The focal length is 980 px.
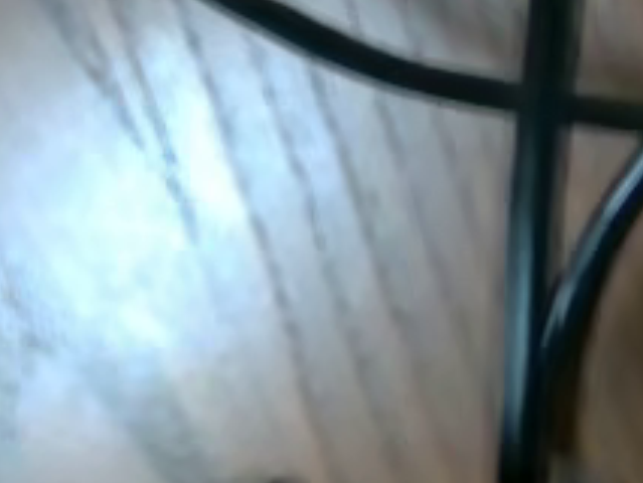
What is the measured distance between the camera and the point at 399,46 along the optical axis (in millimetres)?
135

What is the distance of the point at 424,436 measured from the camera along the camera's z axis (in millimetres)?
149

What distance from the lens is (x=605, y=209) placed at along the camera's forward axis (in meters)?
0.13

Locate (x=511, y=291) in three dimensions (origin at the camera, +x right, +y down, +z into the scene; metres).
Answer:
(0.027, 0.007, 0.138)

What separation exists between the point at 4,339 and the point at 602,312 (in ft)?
0.33

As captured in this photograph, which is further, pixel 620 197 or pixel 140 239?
pixel 140 239

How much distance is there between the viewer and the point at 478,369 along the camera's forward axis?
0.14 m

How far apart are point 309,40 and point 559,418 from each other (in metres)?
0.07

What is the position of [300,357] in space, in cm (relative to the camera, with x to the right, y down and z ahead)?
(-0.3, 1.8, 15.3)

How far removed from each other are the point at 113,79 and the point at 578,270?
0.07 metres

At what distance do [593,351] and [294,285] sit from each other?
0.04 m

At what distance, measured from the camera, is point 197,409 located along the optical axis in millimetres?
162

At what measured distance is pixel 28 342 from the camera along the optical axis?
0.558 ft

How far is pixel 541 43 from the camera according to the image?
12.8 centimetres

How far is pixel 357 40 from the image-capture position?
137 mm

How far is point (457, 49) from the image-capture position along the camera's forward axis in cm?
13.3

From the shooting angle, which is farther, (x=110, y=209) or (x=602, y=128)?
(x=110, y=209)

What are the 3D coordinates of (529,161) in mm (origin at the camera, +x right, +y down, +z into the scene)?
(29, -11, 133)

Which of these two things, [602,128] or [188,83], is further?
[188,83]

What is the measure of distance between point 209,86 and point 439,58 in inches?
1.38

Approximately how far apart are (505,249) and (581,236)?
0.01m
